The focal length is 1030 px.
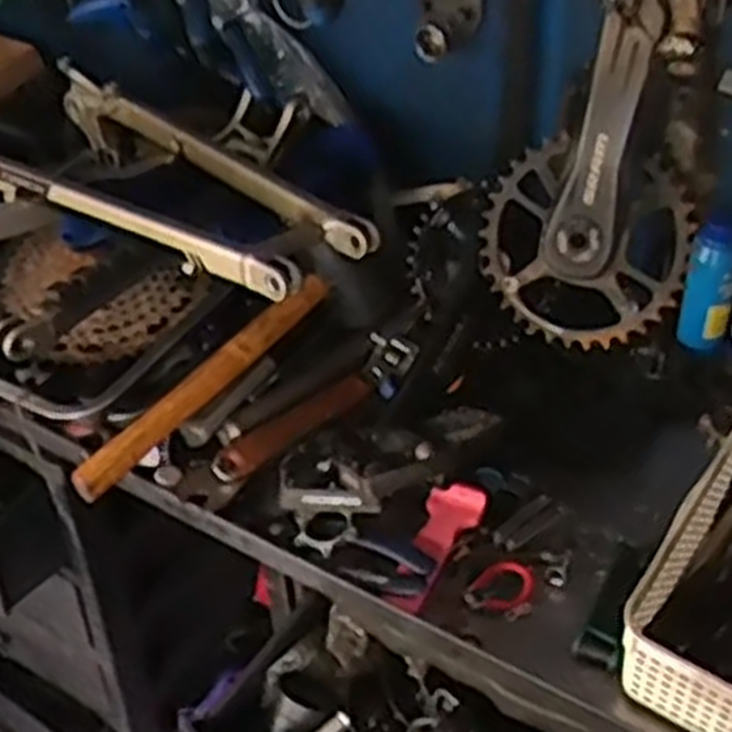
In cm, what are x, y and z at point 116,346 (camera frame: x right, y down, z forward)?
(-20.7, -1.7, 88.0)

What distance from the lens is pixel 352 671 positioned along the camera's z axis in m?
0.812

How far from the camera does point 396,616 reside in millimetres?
744

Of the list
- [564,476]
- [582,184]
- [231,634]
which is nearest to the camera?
[582,184]

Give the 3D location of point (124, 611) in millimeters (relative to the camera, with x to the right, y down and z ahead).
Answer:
(-277, 284, 1219)

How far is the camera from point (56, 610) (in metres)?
1.221

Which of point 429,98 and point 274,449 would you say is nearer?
point 274,449

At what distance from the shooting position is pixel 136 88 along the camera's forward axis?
1.164 metres

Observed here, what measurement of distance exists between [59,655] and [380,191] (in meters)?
0.708

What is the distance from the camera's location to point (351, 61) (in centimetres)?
101.3

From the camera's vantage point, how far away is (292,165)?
1.069m

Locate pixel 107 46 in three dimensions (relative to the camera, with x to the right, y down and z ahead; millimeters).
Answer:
(-283, -352, 1153)

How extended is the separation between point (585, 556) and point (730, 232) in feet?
0.983

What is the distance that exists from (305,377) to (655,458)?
12.31 inches

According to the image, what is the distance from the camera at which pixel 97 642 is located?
1219mm

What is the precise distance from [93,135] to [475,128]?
0.400 metres

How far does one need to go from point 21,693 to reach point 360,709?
2.420 feet

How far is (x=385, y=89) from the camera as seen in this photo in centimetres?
101.3

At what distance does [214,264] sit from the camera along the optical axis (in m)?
0.803

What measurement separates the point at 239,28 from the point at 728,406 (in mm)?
587

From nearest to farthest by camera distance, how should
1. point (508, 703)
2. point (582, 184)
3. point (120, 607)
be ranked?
1. point (582, 184)
2. point (508, 703)
3. point (120, 607)

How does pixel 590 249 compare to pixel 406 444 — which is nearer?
pixel 590 249
